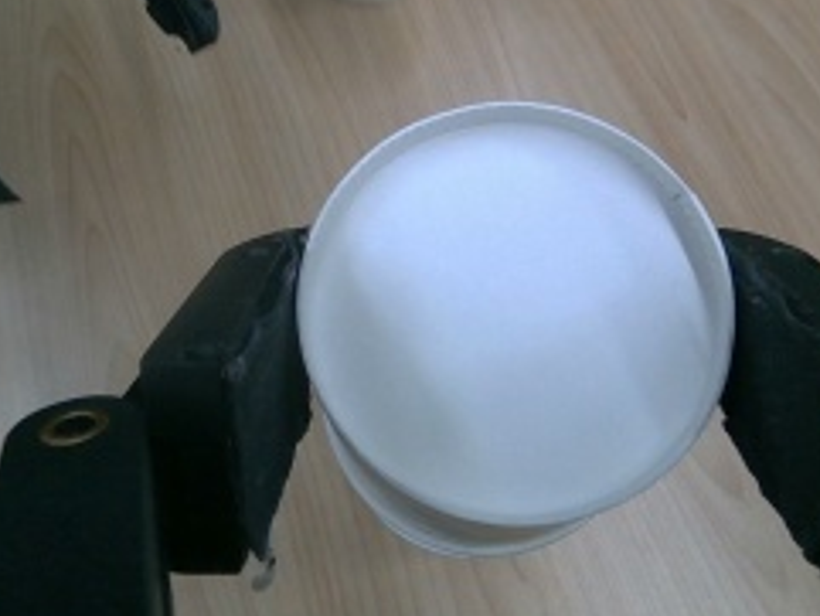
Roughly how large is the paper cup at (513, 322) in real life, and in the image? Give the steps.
Physical size: about 5.1 cm
Opposite edges: (313, 385), (723, 258)
Size in pixels = sqrt((723 - 313)^2 + (385 - 258)^2) = 429 px
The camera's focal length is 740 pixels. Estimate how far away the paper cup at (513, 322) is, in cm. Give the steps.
Depth = focal length * physical size / size in pixels = 740 * 5.1 / 429 = 8.8 cm
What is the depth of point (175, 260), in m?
0.33
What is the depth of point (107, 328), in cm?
32.0
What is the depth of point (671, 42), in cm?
37.9
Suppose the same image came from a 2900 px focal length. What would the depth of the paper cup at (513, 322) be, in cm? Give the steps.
Depth = focal length * physical size / size in pixels = 2900 * 5.1 / 429 = 34.5 cm
